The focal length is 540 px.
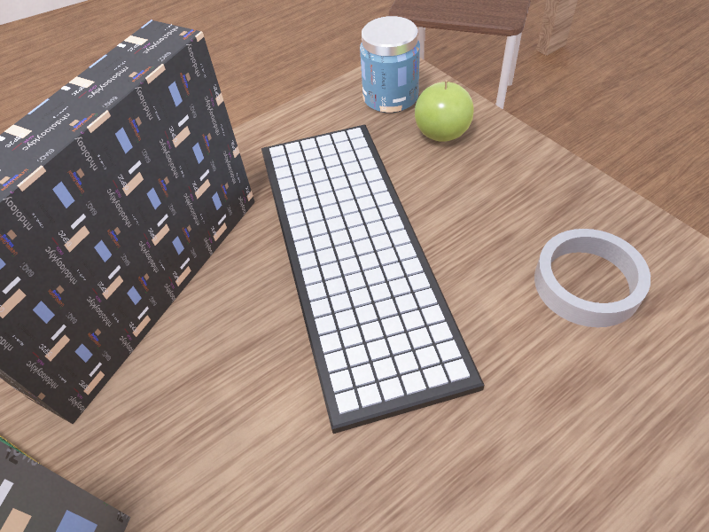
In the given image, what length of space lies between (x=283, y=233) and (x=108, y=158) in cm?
19.7

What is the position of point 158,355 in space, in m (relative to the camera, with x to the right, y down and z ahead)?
(-0.180, 0.082, 0.493)

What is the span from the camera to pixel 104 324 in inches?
17.78

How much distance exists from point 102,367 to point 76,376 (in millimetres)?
26

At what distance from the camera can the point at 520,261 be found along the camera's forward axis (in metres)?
0.530

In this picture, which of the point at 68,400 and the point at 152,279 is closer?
the point at 68,400

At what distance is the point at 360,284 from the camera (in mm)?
505

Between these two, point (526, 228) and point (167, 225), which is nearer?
point (167, 225)

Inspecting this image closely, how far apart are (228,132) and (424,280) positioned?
0.236m

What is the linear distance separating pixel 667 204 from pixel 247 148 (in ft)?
5.354

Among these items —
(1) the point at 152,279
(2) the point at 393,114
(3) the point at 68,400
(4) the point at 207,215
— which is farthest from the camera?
(2) the point at 393,114

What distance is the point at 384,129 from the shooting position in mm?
667

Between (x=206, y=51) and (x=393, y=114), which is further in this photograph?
(x=393, y=114)

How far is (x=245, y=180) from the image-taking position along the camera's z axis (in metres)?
0.571

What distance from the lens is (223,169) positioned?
0.531 m

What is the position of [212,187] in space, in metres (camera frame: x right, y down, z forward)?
(-0.139, -0.077, 0.524)

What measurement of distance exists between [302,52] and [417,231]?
2184 millimetres

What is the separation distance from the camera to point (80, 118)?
0.381m

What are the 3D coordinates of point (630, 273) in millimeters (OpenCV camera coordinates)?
(257, 7, 500)

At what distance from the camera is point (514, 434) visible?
42.7 cm

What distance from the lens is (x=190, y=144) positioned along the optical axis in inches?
18.73

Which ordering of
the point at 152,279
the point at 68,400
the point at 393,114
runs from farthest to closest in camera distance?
the point at 393,114 > the point at 152,279 > the point at 68,400

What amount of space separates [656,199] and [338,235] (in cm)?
164.1
